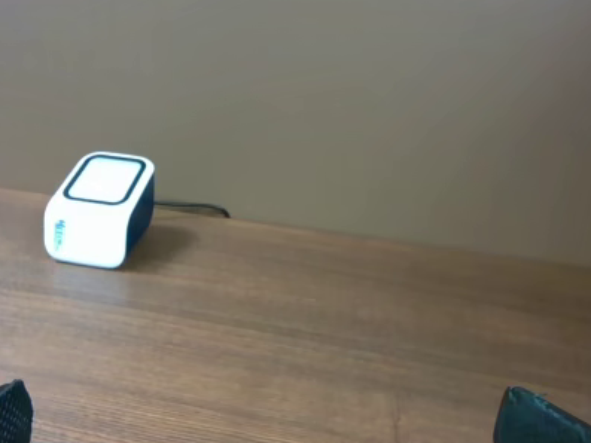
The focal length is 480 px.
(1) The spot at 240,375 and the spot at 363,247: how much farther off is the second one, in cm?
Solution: 23.2 cm.
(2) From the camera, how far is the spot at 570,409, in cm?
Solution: 38.3 cm.
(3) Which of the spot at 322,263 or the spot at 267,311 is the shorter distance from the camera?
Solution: The spot at 267,311.
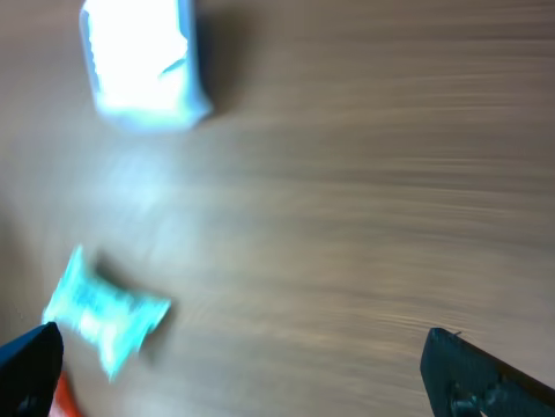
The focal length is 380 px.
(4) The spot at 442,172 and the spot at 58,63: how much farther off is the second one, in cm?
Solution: 9.9 cm.
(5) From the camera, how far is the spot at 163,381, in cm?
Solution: 38.3 cm.
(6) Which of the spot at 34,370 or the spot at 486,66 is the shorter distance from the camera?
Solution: The spot at 34,370.
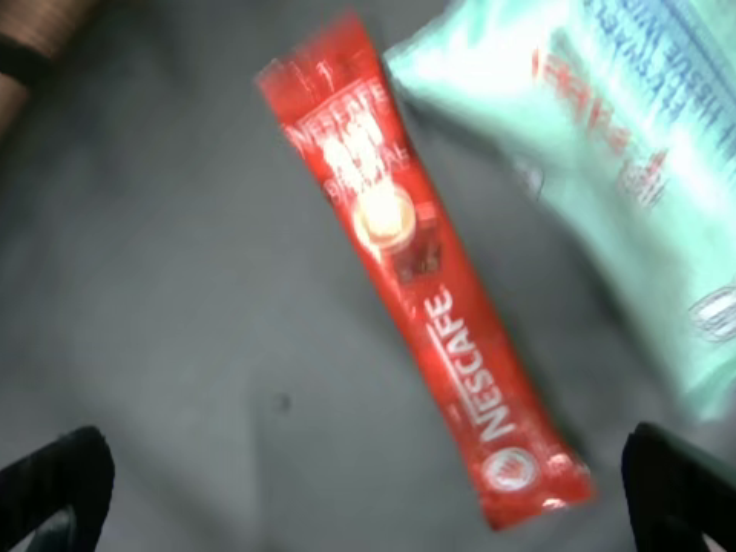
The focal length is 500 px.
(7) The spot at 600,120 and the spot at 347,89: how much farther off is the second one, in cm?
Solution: 2.3 cm.
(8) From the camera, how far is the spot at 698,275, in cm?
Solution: 12.3 cm.
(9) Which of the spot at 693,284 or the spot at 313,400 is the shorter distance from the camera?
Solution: The spot at 693,284.
